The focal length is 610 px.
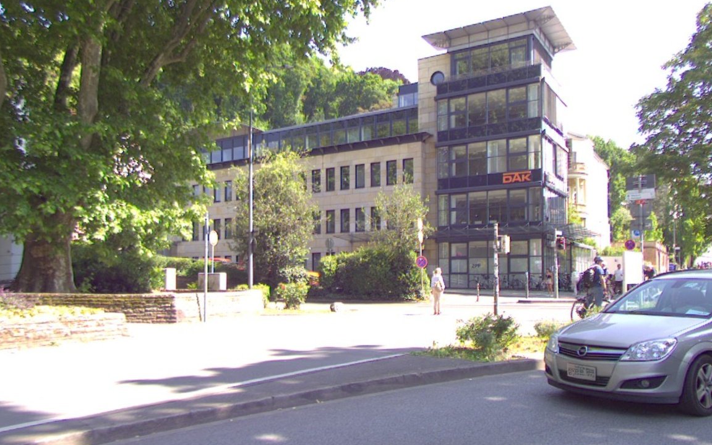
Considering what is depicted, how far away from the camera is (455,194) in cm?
4447

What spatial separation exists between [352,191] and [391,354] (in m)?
39.3

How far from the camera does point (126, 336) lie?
39.4 ft

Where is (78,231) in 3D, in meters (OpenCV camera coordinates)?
(-8.91, 0.26, 19.13)

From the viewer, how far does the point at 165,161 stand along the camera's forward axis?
2231 centimetres

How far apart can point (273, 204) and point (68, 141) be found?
19.3m

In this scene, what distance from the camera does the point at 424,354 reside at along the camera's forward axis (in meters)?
9.57

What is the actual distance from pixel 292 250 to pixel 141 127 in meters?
16.4

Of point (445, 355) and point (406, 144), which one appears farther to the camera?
point (406, 144)

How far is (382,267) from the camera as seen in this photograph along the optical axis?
107 feet

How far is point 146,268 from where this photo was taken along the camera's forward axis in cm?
2419

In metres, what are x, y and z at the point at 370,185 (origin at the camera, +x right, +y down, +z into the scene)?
(1.09, -2.73, 47.98)

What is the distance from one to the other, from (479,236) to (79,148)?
29.2 m

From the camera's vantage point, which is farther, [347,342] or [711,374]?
[347,342]

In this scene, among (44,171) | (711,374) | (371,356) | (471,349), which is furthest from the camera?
(44,171)

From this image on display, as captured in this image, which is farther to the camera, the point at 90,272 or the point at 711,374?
the point at 90,272

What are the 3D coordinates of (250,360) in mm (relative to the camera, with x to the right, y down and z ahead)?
(-1587, 1996, 9050)

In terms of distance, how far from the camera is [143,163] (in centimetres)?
2086

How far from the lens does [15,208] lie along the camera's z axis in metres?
16.9

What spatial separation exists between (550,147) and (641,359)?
3809cm

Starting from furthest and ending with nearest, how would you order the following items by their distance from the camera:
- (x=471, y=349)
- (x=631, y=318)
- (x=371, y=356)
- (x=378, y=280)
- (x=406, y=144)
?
(x=406, y=144)
(x=378, y=280)
(x=471, y=349)
(x=371, y=356)
(x=631, y=318)

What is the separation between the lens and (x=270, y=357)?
9.40 meters

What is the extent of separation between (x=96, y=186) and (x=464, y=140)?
96.8ft
